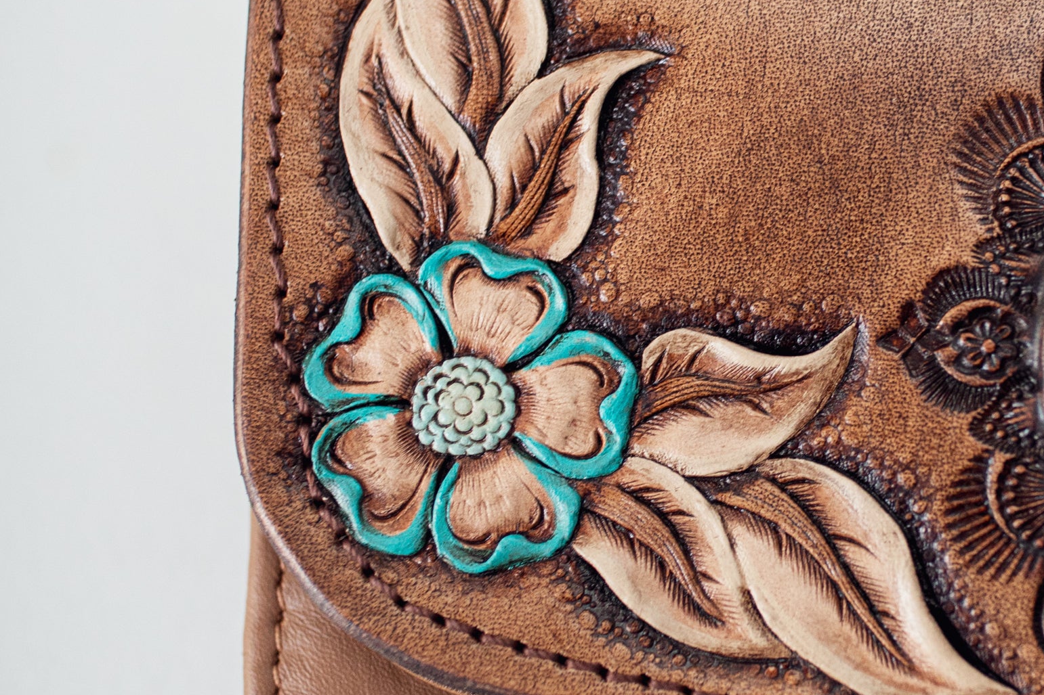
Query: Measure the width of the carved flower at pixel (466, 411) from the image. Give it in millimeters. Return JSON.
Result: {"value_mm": 32}
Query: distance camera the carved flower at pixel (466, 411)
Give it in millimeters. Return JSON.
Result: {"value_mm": 139}
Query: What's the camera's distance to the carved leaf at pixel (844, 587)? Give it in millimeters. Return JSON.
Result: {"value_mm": 136}
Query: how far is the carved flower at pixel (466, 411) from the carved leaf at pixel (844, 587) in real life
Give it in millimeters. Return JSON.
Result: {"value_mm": 41}
